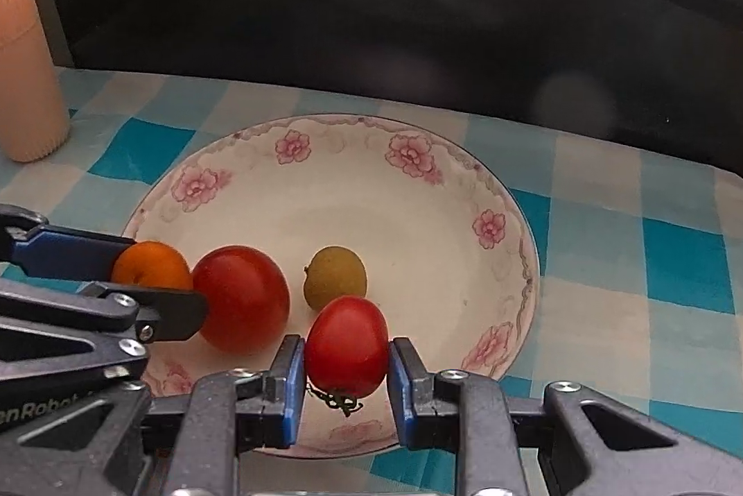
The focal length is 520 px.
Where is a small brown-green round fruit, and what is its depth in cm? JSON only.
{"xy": [334, 275], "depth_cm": 21.4}
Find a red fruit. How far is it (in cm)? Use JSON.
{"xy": [346, 343], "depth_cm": 13.9}
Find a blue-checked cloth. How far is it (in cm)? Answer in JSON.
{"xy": [673, 306], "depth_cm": 22.2}
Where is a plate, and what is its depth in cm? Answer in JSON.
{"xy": [446, 246], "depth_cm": 24.4}
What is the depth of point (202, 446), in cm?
6.9
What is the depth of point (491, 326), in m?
0.202
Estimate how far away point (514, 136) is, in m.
0.303
